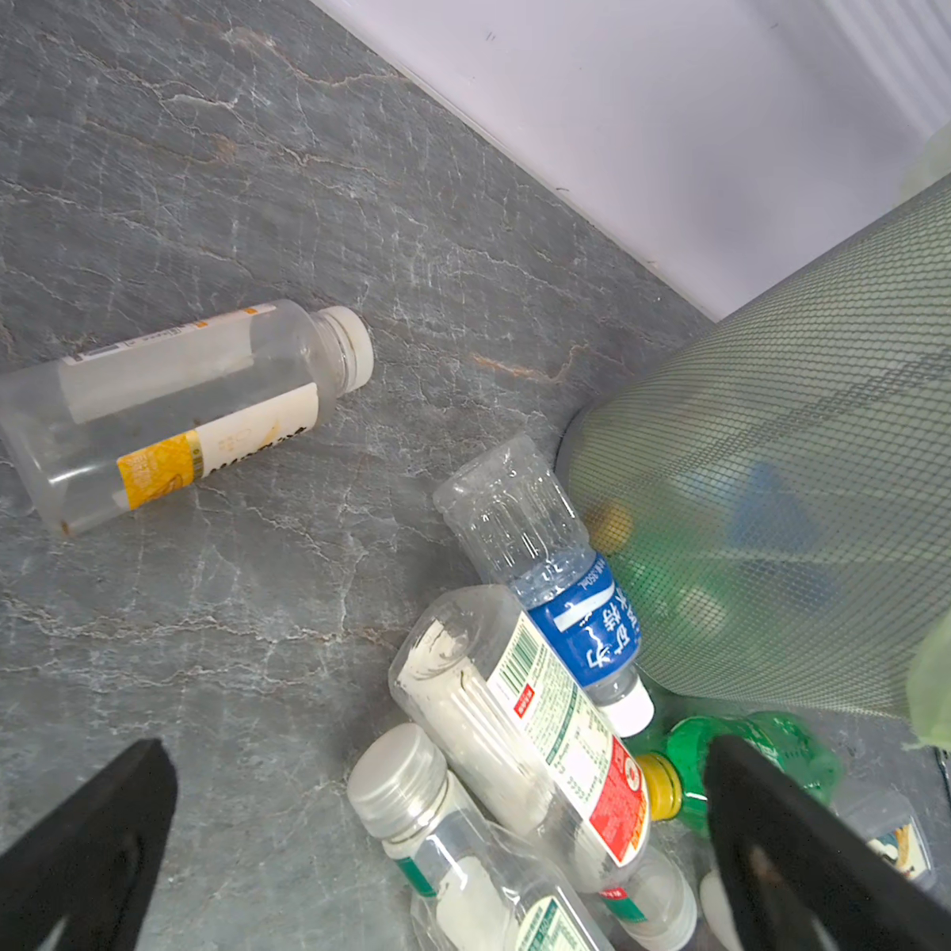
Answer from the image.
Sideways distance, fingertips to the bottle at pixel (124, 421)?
10.6 cm to the left.
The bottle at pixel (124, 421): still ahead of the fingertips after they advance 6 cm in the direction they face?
Yes.
